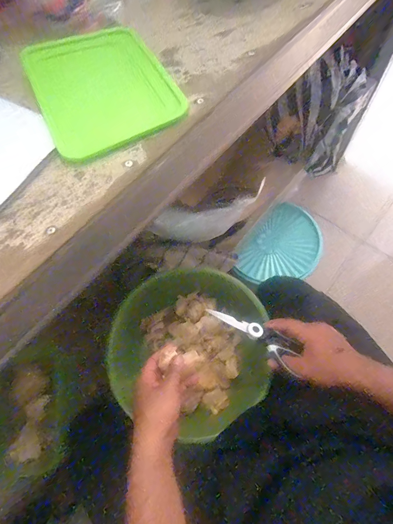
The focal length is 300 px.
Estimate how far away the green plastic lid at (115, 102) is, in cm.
35.0
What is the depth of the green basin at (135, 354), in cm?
57.9
